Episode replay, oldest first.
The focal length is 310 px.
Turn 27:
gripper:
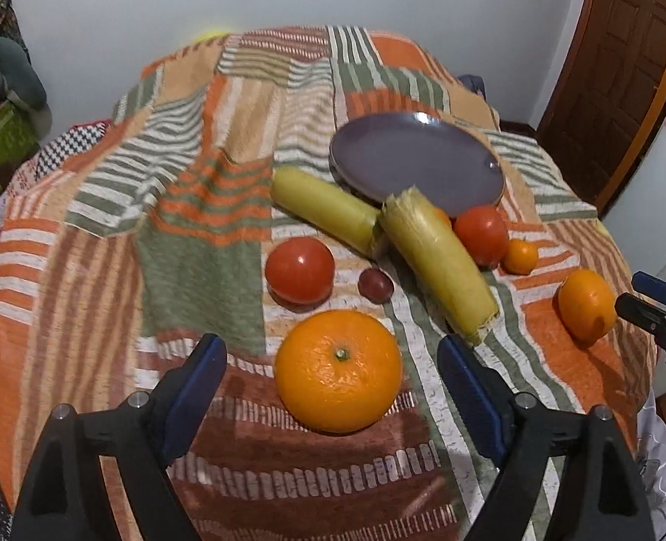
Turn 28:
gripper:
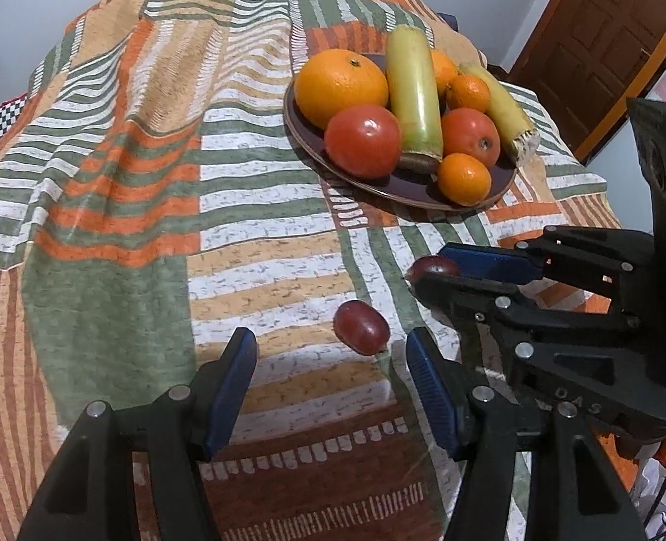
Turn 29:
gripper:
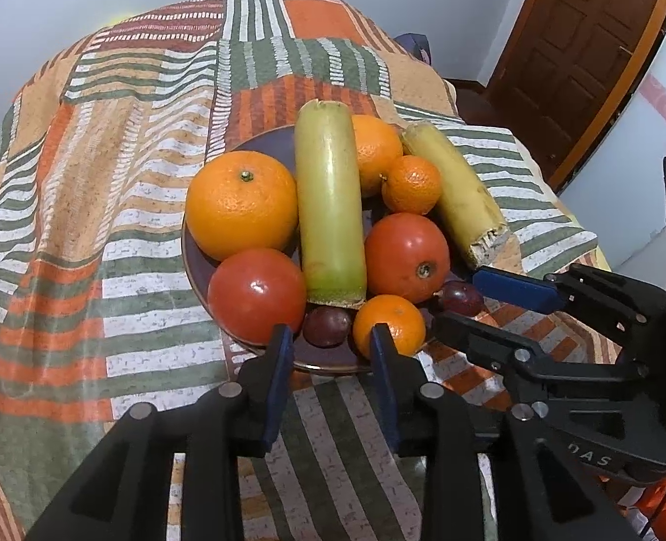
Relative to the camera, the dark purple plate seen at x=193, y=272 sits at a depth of 0.159 m.
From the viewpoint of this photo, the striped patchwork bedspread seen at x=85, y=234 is 0.175 m away.
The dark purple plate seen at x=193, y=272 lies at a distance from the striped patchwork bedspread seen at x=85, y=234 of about 0.116 m.
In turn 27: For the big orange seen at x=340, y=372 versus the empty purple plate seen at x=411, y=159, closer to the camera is the big orange.
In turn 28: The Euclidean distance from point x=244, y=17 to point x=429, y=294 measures 0.390 m.
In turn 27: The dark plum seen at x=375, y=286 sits 0.204 m from the camera.
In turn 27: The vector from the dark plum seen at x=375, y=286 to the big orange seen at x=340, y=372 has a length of 0.083 m.
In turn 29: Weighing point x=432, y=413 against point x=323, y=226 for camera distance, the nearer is point x=432, y=413.
